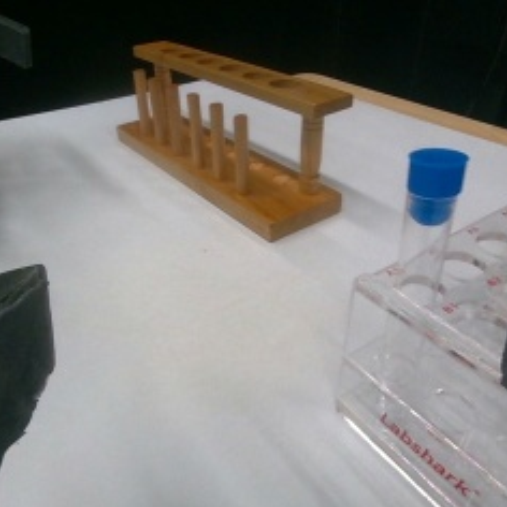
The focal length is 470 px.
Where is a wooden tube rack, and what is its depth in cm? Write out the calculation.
Position in the image: (276, 198)
Edges: (215, 204), (254, 68)
Span in pixels = √((254 - 215)² + (204 - 68)²) = 141 px
Actual span ≈ 10.4 cm
Distance = focal length · actual span / span in pixels = 470 · 10.4 / 141 = 34.7 cm
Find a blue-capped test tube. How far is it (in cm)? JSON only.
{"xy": [437, 164], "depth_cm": 13.1}
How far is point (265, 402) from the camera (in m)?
0.207
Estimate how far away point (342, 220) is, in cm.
33.4
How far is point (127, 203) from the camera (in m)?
0.367
